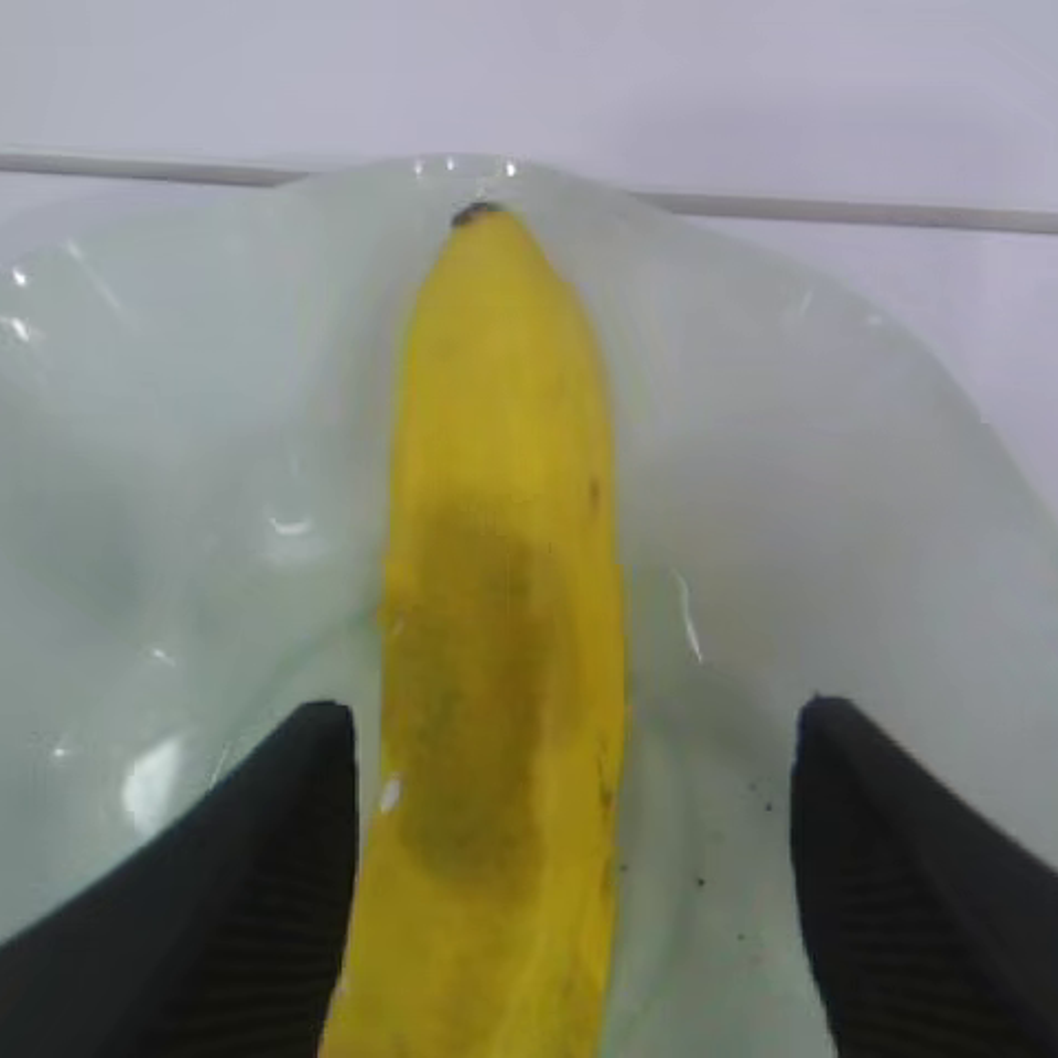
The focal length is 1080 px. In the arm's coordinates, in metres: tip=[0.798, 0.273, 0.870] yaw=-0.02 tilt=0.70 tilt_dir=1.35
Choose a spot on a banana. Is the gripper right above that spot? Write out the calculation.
Banana: pixel (503, 640)
Going straight down, the gripper lands at: (530, 794)
Gap right in the image ~ -0.005 m
Gap up in the image ~ 0.022 m
Image right, in the arm's axes = (cos(yaw), sin(yaw)) = (cos(-0.02), sin(-0.02)) = (1.000, -0.020)
Image up, in the arm's axes = (-sin(yaw), cos(yaw)) = (0.020, 1.000)
Move = gap right * image right + gap up * image up = -0.005 * (1.000, -0.020) + 0.022 * (0.020, 1.000) = (-0.005, 0.022) m
Target = tip + move = (0.798, 0.273) + (-0.005, 0.022) = (0.793, 0.295) m
Length of the move = sqrt((-0.005)**2 + 0.022**2) = 0.023 m
Lined up (within 0.02 m)? 0.023 >= 0.02, so no
